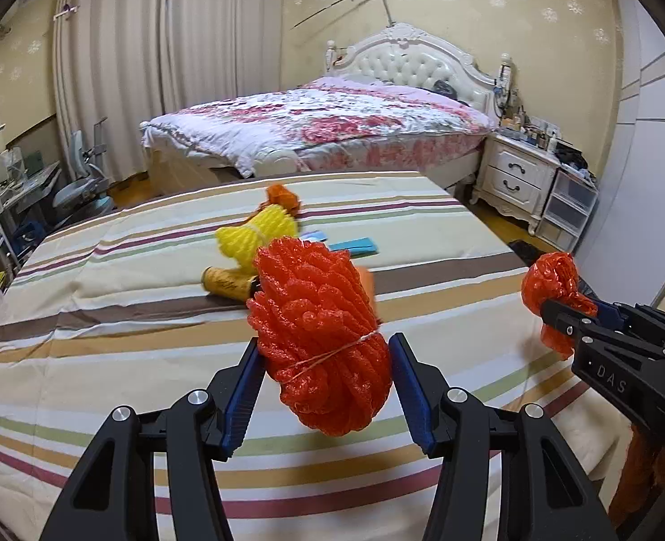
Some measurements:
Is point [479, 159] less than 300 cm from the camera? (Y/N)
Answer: Y
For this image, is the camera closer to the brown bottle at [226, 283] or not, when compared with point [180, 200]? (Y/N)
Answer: Y
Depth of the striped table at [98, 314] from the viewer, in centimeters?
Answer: ~20.1 cm
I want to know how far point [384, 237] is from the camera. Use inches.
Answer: ~12.0 in
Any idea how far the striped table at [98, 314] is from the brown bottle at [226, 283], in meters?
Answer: ~0.152 m
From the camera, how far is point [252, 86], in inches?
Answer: ~97.6 in
